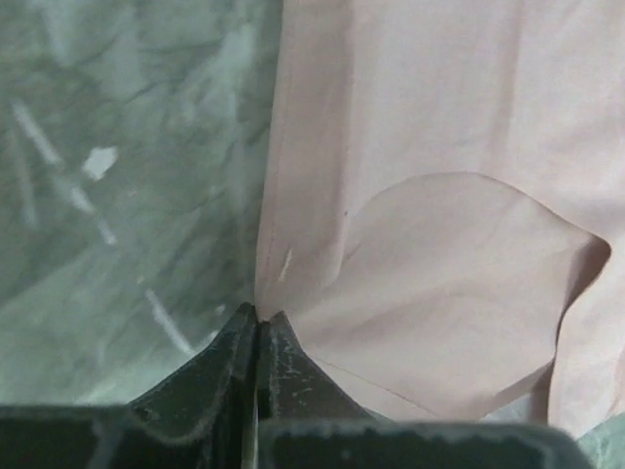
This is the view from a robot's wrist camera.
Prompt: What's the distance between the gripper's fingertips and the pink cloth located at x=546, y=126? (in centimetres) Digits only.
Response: 11.6

